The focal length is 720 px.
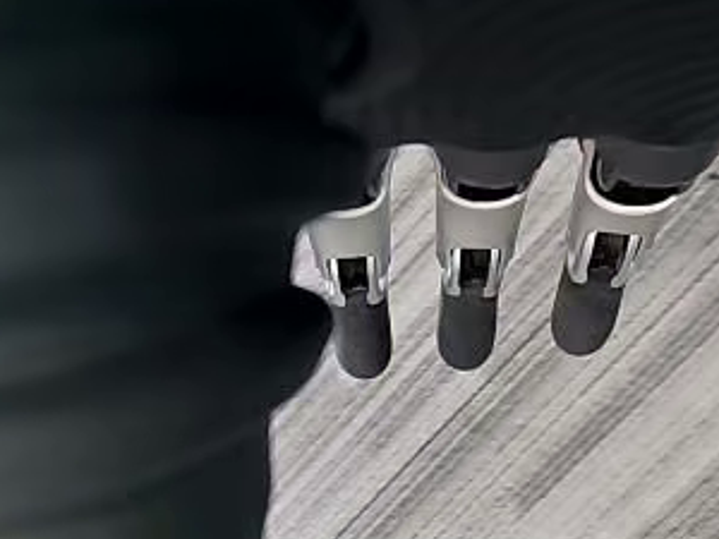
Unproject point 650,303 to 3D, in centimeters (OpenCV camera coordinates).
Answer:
(23.4, 2.7, 57.3)

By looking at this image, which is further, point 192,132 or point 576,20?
point 576,20

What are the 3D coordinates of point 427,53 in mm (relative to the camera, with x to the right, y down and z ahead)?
(7, -21, 80)

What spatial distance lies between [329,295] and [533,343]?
0.47 m

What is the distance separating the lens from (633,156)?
4.83 inches

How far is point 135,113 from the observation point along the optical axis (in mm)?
50

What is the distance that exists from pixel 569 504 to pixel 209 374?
22.30 inches

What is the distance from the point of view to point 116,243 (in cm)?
5.1

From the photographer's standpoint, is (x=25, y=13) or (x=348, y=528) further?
(x=348, y=528)

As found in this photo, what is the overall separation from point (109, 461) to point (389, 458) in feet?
1.98

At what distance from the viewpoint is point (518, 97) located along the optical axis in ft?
0.30

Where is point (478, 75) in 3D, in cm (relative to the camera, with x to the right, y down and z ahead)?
(1.3, -2.1, 8.5)

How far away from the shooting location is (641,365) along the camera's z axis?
0.56 metres

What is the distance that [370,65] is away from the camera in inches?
2.70

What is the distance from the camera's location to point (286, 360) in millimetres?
64

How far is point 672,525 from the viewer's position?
52.6 centimetres

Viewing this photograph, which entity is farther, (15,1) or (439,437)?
(439,437)

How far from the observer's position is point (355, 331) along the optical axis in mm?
182

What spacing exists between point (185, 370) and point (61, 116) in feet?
0.06

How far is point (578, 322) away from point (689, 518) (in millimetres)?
437

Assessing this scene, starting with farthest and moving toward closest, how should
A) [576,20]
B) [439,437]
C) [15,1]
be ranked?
[439,437] > [576,20] > [15,1]

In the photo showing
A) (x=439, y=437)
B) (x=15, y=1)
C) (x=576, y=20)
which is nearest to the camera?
(x=15, y=1)

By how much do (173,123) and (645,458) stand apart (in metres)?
0.57
